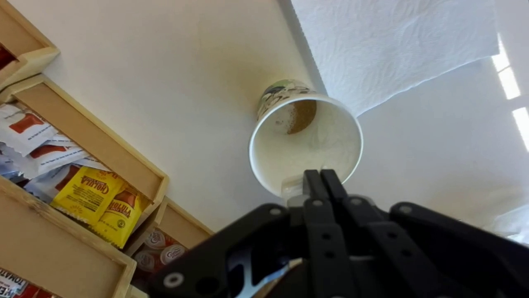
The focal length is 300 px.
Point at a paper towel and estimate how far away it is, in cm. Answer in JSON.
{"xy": [386, 44], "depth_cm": 31.1}
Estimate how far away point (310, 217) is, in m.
0.115
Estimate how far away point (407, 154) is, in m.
0.381
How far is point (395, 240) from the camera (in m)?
0.095
